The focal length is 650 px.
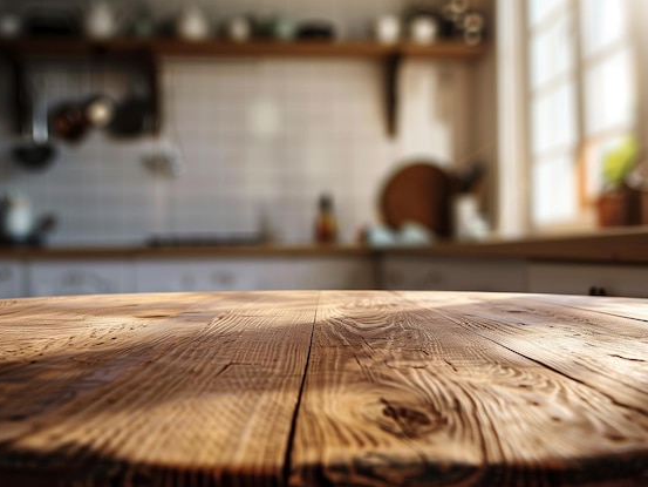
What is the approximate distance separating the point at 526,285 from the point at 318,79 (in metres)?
2.11

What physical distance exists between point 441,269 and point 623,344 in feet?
6.08

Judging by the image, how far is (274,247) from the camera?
2934 mm

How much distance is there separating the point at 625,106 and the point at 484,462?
7.77 feet

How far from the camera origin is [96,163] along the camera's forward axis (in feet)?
11.2

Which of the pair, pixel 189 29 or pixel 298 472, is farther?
pixel 189 29

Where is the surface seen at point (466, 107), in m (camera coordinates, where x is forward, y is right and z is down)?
(3.60, 0.79, -0.75)

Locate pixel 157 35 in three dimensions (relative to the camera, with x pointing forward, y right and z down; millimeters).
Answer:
(3397, -861, -1074)

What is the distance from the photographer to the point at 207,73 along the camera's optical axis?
11.3 feet

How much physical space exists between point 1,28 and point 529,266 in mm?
2786

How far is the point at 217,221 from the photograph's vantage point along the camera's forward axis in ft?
11.4

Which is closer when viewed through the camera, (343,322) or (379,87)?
(343,322)

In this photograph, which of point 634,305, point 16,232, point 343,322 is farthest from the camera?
point 16,232

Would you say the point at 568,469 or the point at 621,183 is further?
the point at 621,183

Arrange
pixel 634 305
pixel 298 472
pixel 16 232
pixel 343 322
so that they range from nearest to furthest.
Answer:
pixel 298 472 < pixel 343 322 < pixel 634 305 < pixel 16 232

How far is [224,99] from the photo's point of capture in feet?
11.4

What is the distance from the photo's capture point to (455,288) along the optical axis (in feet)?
7.23

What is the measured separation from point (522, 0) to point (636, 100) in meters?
1.23

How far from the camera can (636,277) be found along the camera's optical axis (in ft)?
4.13

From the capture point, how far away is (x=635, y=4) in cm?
217

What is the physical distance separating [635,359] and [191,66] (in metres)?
3.32

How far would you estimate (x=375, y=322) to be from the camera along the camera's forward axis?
2.06 ft

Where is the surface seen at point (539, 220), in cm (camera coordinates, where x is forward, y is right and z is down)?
(307, 102, -11)
